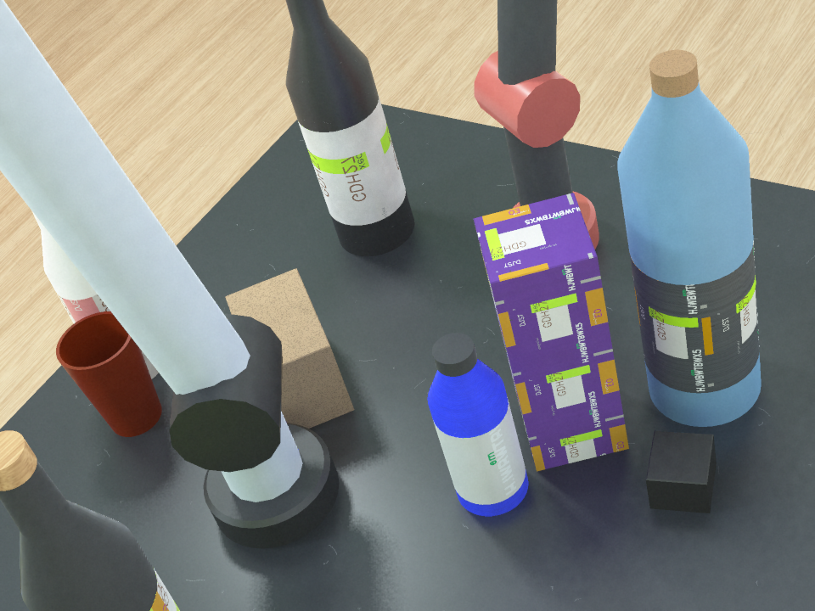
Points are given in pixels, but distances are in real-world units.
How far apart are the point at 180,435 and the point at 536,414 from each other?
262 millimetres

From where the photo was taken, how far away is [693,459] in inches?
37.59

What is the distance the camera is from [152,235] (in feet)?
2.810

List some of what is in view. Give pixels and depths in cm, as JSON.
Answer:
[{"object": "bottle", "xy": [692, 249], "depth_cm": 89.1}]

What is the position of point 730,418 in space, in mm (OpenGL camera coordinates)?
(250, -88, -1015)

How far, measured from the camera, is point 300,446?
1.051 metres

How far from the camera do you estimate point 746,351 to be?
97.8cm

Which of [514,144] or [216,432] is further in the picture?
[514,144]

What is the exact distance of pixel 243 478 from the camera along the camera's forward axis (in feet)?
3.278

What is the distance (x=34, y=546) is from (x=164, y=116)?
6.621 ft

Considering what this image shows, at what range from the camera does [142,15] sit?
3.024 metres

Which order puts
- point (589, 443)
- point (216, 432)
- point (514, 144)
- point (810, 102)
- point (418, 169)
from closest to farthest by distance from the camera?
point (216, 432)
point (589, 443)
point (514, 144)
point (418, 169)
point (810, 102)

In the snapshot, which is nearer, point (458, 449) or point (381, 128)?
point (458, 449)

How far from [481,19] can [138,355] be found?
1.746 metres

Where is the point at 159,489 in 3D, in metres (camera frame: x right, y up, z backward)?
(-0.208, -0.154, -1.099)

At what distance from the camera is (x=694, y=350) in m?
0.961

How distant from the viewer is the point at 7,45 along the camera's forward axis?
749 millimetres

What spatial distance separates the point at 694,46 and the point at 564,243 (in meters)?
1.688
